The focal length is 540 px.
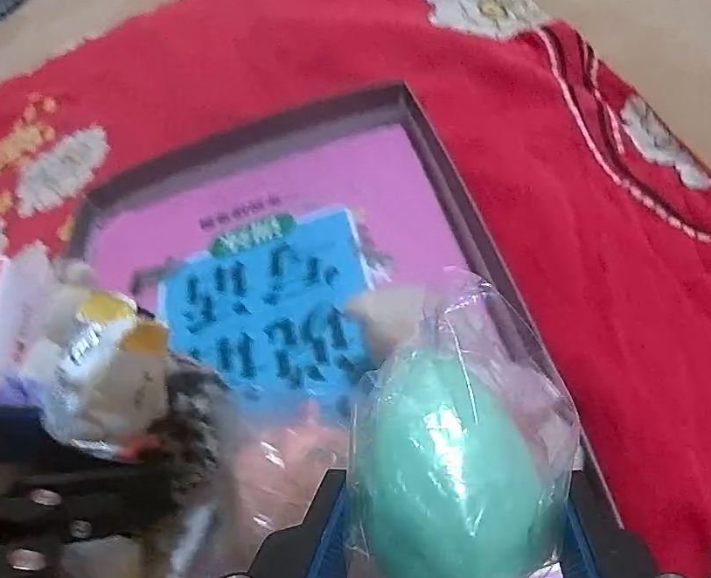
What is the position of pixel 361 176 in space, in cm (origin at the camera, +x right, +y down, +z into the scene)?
(0.2, -6.5, 31.0)

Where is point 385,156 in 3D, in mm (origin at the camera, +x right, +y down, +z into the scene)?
(16, -79, 317)

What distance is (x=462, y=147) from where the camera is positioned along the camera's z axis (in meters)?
0.303

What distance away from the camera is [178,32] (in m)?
0.515

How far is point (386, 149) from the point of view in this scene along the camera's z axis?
319 millimetres

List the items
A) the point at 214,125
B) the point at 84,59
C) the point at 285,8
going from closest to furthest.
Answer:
the point at 214,125
the point at 285,8
the point at 84,59

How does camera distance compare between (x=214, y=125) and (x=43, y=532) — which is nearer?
(x=43, y=532)

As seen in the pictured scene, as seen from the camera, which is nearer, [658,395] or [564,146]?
[658,395]

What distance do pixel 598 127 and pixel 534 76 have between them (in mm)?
62

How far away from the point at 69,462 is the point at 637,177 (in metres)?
0.292

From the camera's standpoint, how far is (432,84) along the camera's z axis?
34.9 cm

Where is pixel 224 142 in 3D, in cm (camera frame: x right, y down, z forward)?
(-8.6, -9.3, 33.0)

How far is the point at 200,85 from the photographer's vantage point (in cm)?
43.6

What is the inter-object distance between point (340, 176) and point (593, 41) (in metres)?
0.250

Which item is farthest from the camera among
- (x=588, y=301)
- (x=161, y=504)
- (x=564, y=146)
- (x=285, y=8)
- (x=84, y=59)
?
(x=84, y=59)

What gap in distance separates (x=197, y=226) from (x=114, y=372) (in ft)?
0.597

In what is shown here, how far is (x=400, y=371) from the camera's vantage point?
0.121 metres

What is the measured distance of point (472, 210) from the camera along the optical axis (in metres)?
0.242

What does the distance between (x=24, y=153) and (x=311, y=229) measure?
38.0cm

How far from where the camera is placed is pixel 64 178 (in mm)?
409

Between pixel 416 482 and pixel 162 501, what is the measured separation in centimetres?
9.1

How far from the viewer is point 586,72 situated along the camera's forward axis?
12.68 inches

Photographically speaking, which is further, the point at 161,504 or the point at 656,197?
the point at 656,197
